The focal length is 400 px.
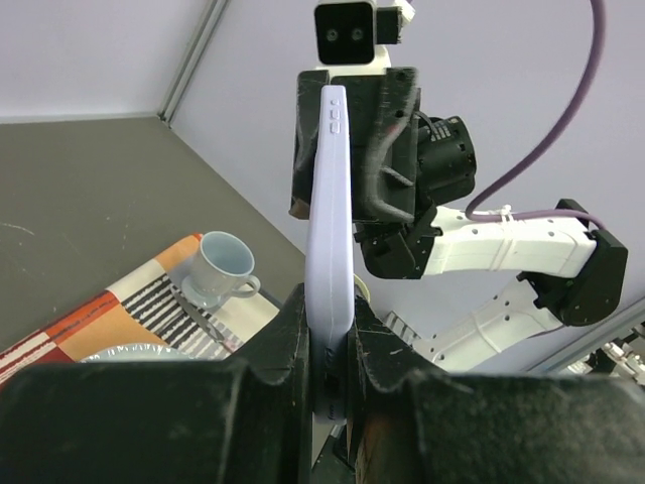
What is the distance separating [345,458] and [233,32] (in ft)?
2.781

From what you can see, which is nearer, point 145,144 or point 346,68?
point 346,68

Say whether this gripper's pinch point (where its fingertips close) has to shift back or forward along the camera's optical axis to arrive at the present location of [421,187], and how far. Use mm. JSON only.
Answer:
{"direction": "forward", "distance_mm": 192}

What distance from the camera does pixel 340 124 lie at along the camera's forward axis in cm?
15.7

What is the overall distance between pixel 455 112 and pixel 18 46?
724 mm

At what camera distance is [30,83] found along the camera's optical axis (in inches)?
25.47

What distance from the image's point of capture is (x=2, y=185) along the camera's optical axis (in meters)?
0.543

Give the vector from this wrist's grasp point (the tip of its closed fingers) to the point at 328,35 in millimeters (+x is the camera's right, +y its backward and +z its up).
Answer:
(-1, -128, 166)

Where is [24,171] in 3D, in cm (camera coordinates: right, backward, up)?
(-45.1, -58.0, 10.5)

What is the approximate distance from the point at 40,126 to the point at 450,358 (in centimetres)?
75.8

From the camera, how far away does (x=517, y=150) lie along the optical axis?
0.720 metres

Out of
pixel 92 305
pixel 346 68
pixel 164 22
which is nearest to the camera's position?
pixel 346 68

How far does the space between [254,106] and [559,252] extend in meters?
0.700

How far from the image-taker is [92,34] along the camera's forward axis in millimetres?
671

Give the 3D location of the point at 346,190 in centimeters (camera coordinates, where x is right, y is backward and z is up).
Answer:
(0.6, -12.9, 1.7)

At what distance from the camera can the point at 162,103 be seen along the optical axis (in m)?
0.945

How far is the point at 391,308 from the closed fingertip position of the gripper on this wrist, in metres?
0.801

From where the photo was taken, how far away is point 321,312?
0.347 ft

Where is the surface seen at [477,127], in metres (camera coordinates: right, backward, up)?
(0.278, -0.729, 0.214)

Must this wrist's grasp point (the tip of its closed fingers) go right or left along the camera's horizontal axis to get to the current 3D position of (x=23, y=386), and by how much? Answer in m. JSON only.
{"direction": "left", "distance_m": 0.027}

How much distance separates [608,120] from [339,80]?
61.4 cm

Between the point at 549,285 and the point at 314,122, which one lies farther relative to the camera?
the point at 549,285

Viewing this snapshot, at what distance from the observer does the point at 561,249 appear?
409 millimetres

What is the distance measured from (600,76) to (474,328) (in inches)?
18.83

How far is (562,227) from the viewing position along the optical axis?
0.419 metres

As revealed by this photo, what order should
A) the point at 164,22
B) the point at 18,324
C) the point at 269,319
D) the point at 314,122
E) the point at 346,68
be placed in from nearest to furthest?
1. the point at 314,122
2. the point at 346,68
3. the point at 18,324
4. the point at 269,319
5. the point at 164,22

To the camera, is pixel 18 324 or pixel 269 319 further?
pixel 269 319
